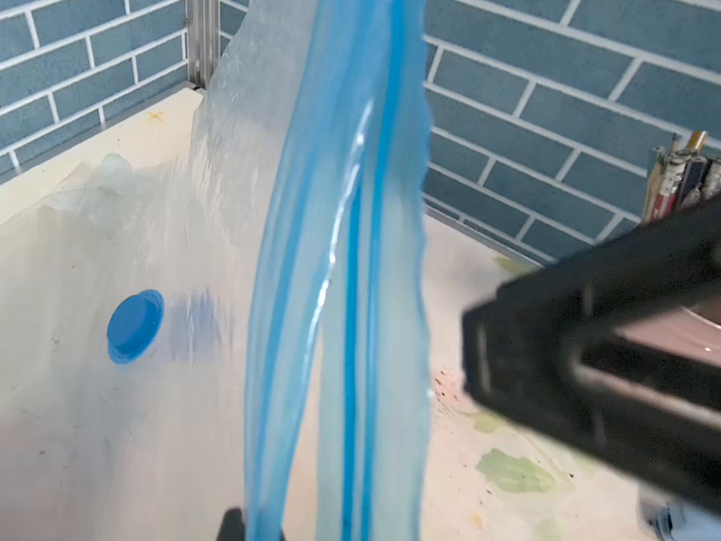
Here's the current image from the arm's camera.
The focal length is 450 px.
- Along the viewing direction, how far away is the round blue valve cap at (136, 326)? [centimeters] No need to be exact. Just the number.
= 33
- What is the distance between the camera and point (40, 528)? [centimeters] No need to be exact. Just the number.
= 23
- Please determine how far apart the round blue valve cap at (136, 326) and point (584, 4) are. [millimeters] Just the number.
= 434
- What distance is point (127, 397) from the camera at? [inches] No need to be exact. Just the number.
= 12
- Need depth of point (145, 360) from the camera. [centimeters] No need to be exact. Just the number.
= 32
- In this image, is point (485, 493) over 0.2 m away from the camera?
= yes
